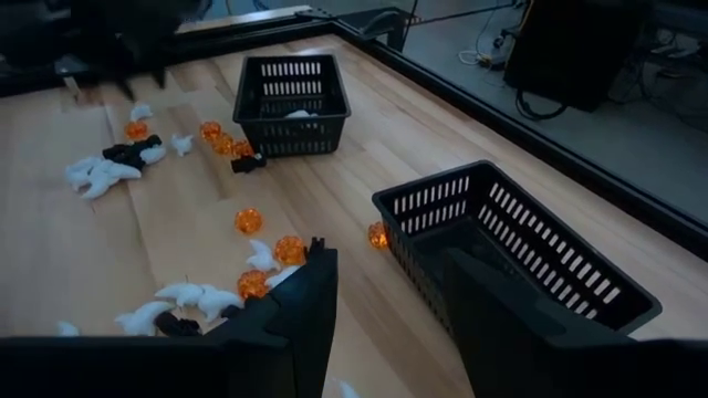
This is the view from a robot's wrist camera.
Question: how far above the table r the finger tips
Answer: around 5.7 inches

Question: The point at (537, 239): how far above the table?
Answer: around 1.2 inches

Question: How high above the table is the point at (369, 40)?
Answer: around 0.7 inches

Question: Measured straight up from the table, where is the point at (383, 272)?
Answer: around 0.0 inches

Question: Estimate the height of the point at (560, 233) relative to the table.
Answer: around 1.9 inches

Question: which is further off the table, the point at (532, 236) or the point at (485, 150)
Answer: the point at (532, 236)

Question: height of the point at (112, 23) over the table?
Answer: around 4.9 inches

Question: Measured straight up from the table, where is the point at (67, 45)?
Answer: around 4.5 inches

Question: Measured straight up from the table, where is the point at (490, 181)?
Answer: around 1.7 inches

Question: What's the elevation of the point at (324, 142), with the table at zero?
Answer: around 0.6 inches

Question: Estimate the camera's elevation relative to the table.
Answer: around 9.2 inches

